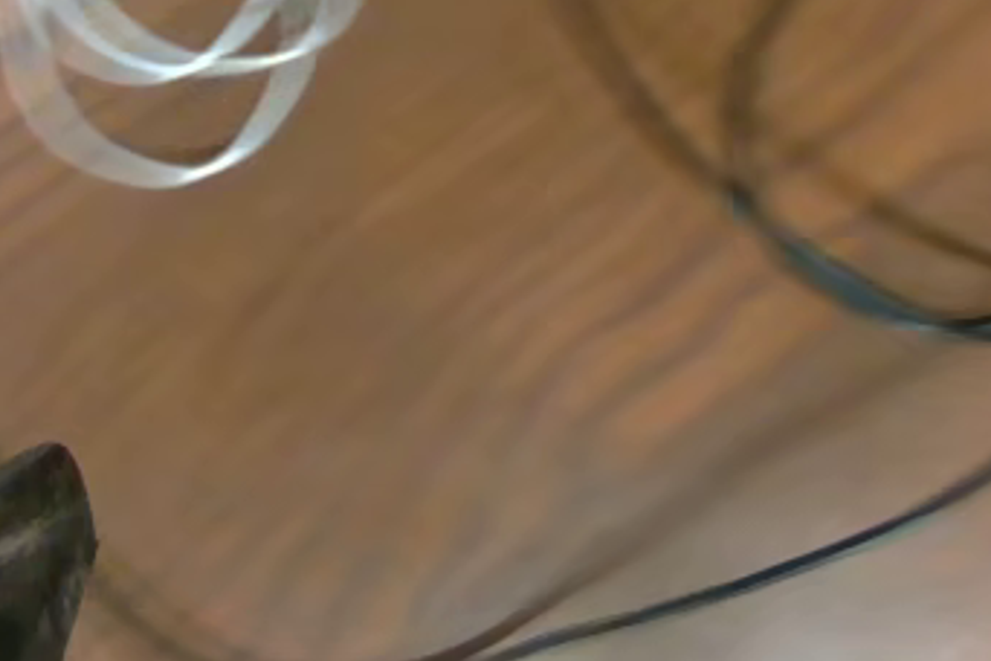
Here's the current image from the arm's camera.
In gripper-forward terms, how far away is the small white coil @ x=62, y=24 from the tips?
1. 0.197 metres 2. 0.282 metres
2. 0.282 metres
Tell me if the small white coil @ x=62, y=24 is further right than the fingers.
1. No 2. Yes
1. No
